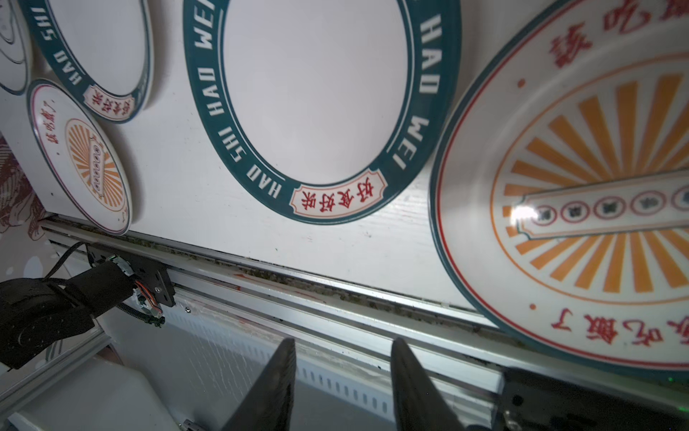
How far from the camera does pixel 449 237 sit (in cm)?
14.7

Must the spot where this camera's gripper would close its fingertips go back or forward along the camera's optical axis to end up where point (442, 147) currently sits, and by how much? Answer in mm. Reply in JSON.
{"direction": "forward", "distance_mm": 35}

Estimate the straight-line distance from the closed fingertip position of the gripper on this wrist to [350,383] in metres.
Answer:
0.208

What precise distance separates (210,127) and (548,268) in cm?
24.5

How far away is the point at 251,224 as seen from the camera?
23.6 centimetres

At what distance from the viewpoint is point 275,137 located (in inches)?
7.14

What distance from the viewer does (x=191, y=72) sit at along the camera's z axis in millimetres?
174

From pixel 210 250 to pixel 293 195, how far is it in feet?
0.574

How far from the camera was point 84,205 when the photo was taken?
342mm

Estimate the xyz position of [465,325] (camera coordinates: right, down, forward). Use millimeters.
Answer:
(97, 85, 193)

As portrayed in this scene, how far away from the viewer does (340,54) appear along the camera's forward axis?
142 millimetres

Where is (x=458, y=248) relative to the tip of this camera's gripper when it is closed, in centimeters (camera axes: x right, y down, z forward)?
(7.2, -2.9, 5.6)

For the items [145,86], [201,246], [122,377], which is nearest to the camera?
[145,86]

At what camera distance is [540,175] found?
0.126 meters

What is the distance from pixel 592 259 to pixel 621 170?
0.046 meters

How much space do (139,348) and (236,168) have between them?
575 mm

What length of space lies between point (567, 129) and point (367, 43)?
10.7cm

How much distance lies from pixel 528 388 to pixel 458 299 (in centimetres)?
7.6

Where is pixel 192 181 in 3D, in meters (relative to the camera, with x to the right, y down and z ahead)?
(-0.155, -0.029, 0.247)

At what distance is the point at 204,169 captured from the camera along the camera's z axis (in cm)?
23.4

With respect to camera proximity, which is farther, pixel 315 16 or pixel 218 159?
pixel 218 159

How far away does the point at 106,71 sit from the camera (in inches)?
9.00

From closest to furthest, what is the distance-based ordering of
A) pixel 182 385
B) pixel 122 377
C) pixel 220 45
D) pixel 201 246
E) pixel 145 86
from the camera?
pixel 220 45, pixel 145 86, pixel 201 246, pixel 182 385, pixel 122 377

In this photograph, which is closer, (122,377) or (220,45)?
(220,45)

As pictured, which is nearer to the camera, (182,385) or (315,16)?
(315,16)

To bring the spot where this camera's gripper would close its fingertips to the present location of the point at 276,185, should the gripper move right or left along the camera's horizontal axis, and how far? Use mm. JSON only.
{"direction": "left", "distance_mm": 52}

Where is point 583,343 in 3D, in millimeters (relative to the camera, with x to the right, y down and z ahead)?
(138, 71, 139)
